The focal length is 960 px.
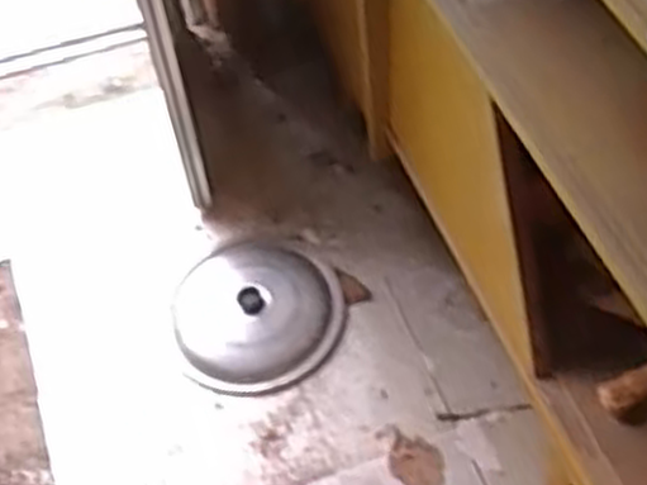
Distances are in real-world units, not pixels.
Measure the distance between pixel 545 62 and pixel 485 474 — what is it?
24.01 inches

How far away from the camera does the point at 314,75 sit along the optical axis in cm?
205.5

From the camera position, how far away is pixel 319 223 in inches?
66.62

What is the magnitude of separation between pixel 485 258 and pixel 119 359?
0.638 meters

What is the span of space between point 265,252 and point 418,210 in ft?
0.903

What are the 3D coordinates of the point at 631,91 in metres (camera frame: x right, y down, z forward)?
(0.340, -0.167, 1.046)

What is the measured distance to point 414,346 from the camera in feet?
5.011

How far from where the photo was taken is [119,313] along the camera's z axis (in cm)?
162.1

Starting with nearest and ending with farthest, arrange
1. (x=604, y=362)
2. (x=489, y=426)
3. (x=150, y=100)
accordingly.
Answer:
1. (x=604, y=362)
2. (x=489, y=426)
3. (x=150, y=100)

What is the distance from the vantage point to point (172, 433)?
1473mm

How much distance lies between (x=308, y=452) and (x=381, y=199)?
0.481 metres

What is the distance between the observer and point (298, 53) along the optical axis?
203.5 cm

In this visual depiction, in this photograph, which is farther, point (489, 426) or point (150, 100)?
point (150, 100)

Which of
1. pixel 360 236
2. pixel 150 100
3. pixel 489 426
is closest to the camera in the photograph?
pixel 489 426

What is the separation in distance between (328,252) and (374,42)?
1.381 feet

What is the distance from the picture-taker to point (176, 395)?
4.965ft

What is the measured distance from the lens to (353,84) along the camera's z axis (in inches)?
58.74

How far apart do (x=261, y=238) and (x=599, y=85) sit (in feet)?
2.484

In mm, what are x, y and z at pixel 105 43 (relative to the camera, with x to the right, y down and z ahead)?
(-444, -406, 1976)

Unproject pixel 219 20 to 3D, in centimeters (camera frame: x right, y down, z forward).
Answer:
(-21.6, -46.1, 200.1)

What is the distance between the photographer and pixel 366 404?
58.16 inches

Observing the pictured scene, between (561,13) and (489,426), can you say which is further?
(489,426)

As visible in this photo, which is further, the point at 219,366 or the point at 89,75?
the point at 89,75
